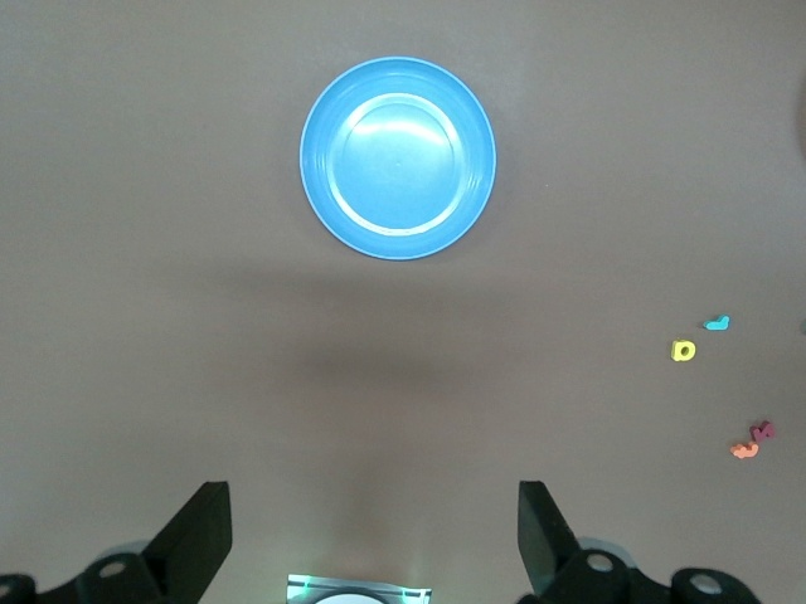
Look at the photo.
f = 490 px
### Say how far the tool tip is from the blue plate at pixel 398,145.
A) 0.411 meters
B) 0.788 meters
A

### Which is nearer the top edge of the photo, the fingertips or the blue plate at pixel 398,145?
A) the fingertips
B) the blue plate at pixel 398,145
B

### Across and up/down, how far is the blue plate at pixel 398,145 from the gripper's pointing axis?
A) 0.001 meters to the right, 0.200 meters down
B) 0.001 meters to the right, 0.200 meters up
B

